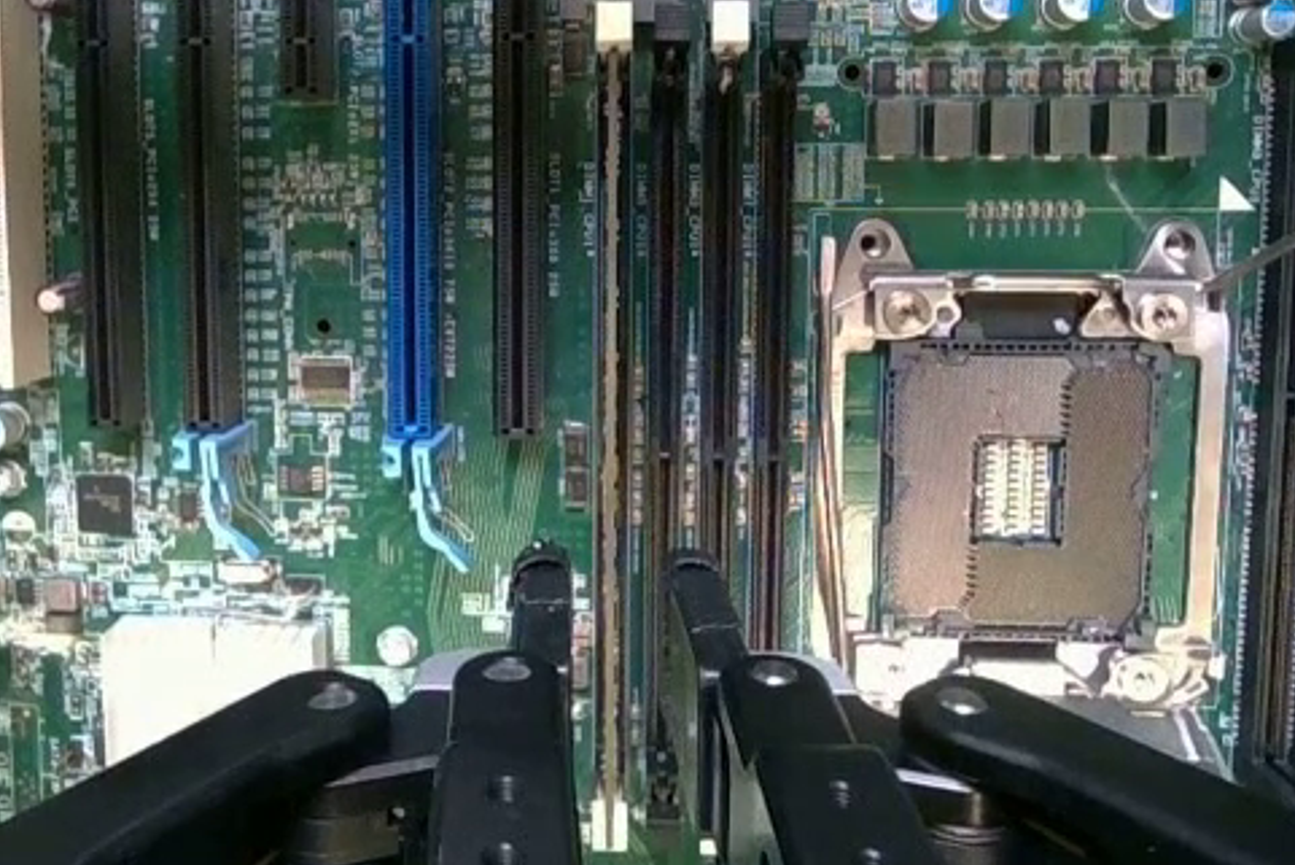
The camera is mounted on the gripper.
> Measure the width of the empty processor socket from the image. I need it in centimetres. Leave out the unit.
4.9
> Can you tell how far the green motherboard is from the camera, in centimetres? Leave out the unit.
21.2
